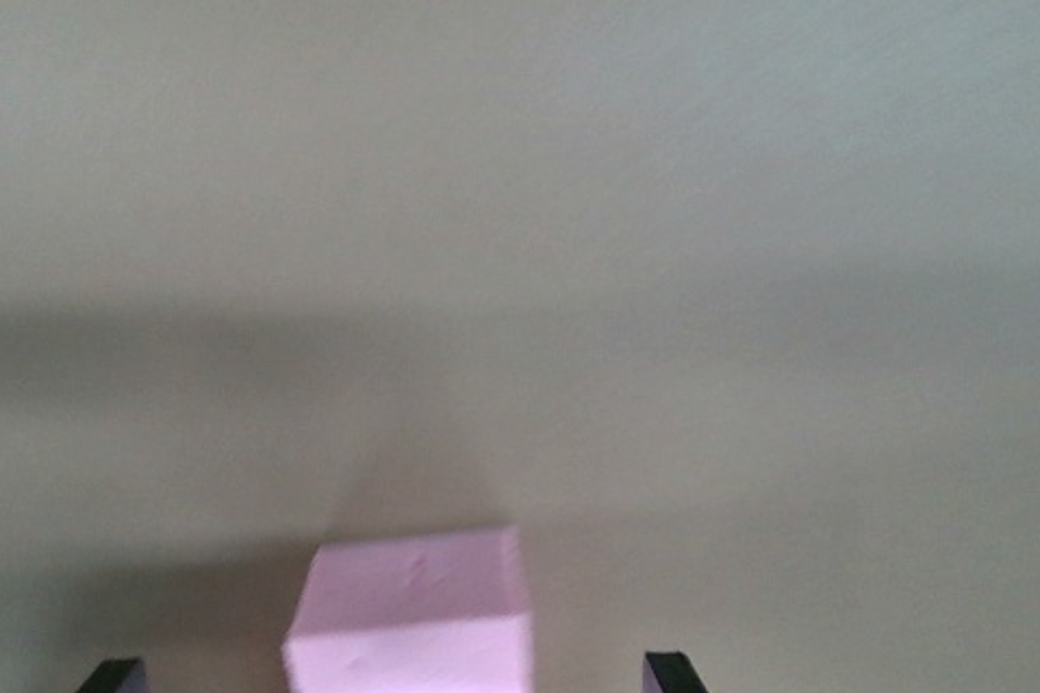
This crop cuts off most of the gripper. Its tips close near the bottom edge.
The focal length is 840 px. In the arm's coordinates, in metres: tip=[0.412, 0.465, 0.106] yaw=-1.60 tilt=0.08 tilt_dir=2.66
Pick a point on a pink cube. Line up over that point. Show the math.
Pink cube: pixel (415, 676)
Where the gripper would land: (427, 487)
Error right in the picture ≈ 0.000 m
Error up in the picture ≈ -0.029 m
Picture right, in the arm's axes = (cos(yaw), sin(yaw)) = (cos(-1.60), sin(-1.60)) = (-0.029, -1.000)
Picture up, in the arm's axes = (-sin(yaw), cos(yaw)) = (1.000, -0.029)
Move = error right · picture right + error up · picture up = 0.000 · (-0.029, -1.000) + (-0.029) · (1.000, -0.029) = (-0.029, 0.001) m
Target = tip + move = (0.412, 0.465) + (-0.029, 0.001) = (0.383, 0.466) m
Length of the move = √((-0.029)² + 0.001²) = 0.029 m
Lined up already (within 0.02 m)? 0.029 ≥ 0.02, so no
